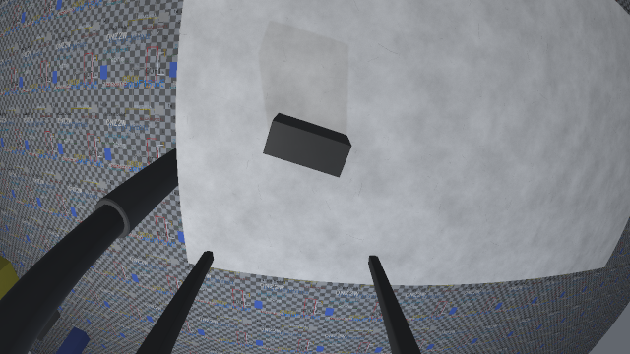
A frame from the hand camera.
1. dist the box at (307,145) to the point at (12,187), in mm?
2221
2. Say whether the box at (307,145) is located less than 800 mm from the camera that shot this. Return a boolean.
true
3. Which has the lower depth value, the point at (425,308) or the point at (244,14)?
point at (244,14)
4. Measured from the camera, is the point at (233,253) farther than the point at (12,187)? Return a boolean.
false
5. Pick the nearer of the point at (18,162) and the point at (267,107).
point at (267,107)
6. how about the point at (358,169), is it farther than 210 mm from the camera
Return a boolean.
true
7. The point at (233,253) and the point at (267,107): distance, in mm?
266
